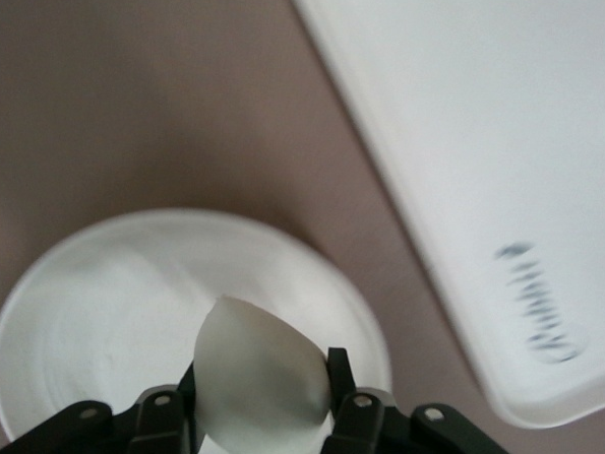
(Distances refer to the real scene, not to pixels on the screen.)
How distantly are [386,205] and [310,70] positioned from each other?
74 mm

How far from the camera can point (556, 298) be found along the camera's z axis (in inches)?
8.35

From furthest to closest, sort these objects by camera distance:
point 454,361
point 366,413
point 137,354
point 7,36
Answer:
point 454,361 > point 137,354 > point 7,36 > point 366,413

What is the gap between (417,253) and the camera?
204mm

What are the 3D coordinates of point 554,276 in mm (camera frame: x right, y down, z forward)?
(134, 26, 208)

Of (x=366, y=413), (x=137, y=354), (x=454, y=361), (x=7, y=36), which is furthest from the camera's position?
(x=454, y=361)

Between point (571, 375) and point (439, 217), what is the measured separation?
131 millimetres

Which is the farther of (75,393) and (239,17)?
(75,393)

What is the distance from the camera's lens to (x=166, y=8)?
168mm

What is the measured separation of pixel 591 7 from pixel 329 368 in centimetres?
18.8

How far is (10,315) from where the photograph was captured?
176 millimetres

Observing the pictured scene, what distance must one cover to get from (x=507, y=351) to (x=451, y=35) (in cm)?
16.9

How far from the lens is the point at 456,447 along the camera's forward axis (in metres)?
0.094

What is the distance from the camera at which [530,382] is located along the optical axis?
8.94 inches

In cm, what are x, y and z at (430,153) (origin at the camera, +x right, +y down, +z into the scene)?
(6.1, -3.5, 18.7)

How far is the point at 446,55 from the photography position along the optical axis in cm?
17.6

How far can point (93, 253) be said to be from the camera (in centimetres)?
17.5

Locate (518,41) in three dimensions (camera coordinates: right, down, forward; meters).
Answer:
(0.095, -0.082, 0.175)

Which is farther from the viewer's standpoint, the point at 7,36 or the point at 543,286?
the point at 543,286

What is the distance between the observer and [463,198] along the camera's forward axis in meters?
0.194

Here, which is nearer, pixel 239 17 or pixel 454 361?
pixel 239 17

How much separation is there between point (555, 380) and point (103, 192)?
0.269m

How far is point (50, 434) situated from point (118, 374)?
4.41 inches
